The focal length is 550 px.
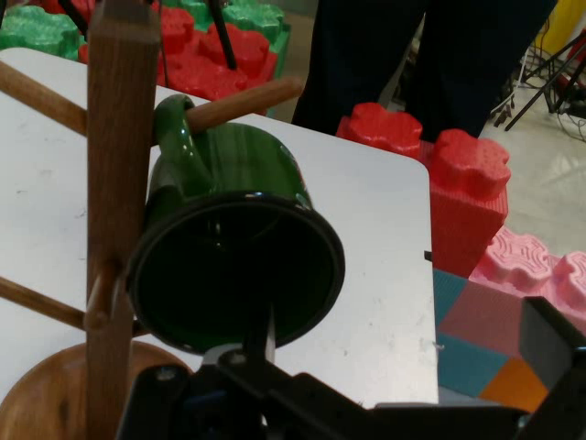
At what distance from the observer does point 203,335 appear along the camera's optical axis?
254mm

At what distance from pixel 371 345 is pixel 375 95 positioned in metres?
0.654

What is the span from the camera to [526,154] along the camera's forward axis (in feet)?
6.764

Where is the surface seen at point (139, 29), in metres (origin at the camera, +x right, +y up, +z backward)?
(-0.050, 0.062, -0.180)

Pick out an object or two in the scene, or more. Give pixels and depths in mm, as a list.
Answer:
- green enamel mug (234, 271): 296 mm

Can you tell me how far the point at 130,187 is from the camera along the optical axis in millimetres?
223

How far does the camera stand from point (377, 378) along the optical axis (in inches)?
19.43

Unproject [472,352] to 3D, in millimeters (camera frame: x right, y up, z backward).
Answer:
(354, -261, -1100)

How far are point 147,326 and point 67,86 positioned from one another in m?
0.578

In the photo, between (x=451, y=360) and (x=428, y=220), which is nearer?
(x=428, y=220)

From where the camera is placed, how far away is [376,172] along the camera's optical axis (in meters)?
0.728

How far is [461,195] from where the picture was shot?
34.66 inches

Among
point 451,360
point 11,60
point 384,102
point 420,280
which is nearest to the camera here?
point 420,280

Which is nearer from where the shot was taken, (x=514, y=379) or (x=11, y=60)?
(x=11, y=60)

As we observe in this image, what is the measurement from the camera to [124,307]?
0.285m

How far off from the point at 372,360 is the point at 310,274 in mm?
271

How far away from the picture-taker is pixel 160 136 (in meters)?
0.209

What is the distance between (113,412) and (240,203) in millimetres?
211
